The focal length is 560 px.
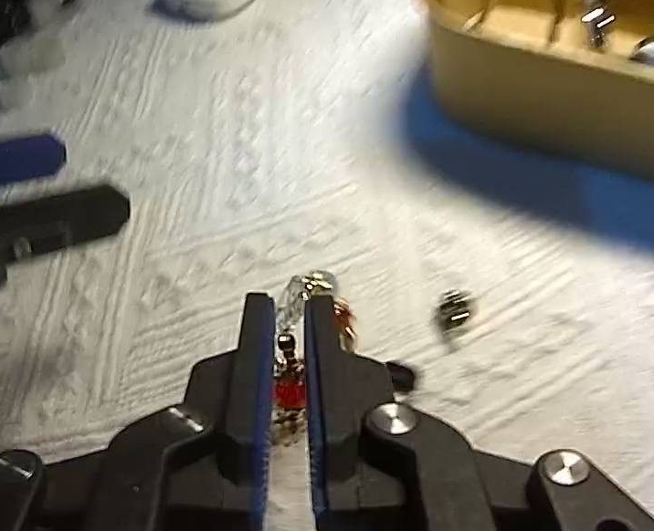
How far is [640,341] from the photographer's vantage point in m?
0.167

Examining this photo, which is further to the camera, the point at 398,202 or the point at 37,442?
the point at 398,202

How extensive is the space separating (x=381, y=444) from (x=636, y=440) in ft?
0.383

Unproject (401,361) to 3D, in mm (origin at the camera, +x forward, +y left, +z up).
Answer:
(176, -24, -31)

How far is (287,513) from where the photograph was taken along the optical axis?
15.2cm

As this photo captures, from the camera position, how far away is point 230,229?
0.698 ft

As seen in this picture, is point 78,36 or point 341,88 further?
point 78,36

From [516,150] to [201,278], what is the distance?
0.450ft

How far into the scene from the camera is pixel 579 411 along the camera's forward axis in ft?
0.518

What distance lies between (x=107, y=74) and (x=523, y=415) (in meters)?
0.267

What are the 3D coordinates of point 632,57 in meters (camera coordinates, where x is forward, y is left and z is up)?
(0.234, -0.154, 0.095)

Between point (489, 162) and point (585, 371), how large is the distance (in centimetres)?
9.6

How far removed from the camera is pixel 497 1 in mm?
268

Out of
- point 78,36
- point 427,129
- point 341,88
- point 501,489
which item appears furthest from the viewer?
point 78,36

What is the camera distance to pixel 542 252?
7.57 inches

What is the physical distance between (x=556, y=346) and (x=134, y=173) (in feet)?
0.604

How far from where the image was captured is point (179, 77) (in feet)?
0.896

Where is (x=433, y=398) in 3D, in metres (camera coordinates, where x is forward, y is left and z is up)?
(0.168, -0.033, -0.042)

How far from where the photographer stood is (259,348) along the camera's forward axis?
0.323ft

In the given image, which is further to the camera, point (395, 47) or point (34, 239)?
point (395, 47)

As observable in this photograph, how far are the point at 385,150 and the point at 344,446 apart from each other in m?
0.169

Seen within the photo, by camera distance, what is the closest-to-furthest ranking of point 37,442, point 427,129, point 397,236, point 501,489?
point 501,489 → point 37,442 → point 397,236 → point 427,129

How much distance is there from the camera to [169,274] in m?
0.203
